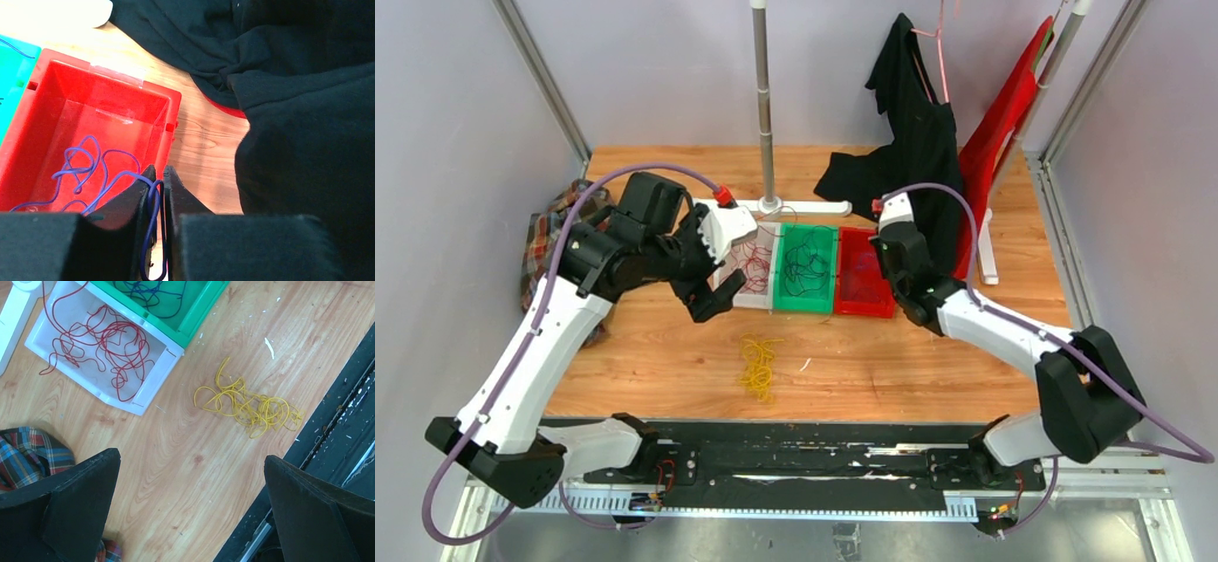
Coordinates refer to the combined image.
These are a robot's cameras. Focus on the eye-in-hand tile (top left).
[request] How far apart are the fingertips and the black garment at [306, 87]?
A: 19.1 cm
B: 12.9 cm
C: 28.4 cm
D: 8.7 cm
[reply] D
[request] Relative to the gripper, how far over to the left or right is the red tray at [83, 167]?
A: left 8.4 cm
B: right 8.4 cm
[reply] A
[request] What is the projected distance from the fingertips to the red tray at [83, 167] along the approach direction?
A: 11.0 cm
B: 19.3 cm
C: 6.3 cm
D: 3.6 cm
[reply] C
